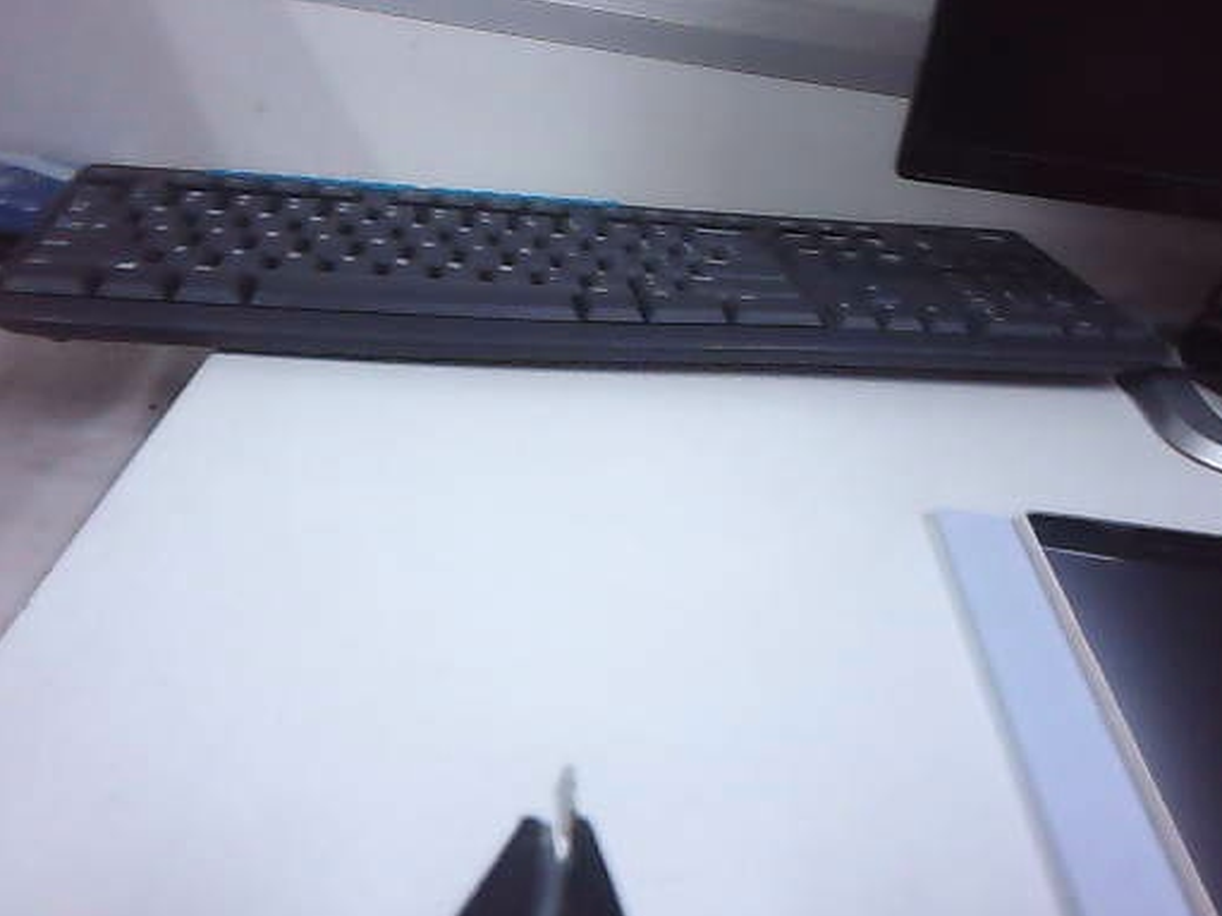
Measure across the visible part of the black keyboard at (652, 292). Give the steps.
True span ≈ 42.9 cm
Opposite edges: (19, 246), (1154, 330)
Span in the image = √((1154 - 19)² + (330 - 246)²) = 1138 px
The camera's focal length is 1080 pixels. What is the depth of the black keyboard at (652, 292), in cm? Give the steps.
Distance = focal length × true span / span in the image = 1080 × 42.9 / 1138 = 40.7 cm
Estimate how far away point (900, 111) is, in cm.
57.9
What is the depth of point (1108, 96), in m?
0.389
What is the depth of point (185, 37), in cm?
53.7
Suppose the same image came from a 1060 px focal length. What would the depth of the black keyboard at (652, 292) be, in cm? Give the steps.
Distance = focal length × true span / span in the image = 1060 × 42.9 / 1138 = 40.0 cm
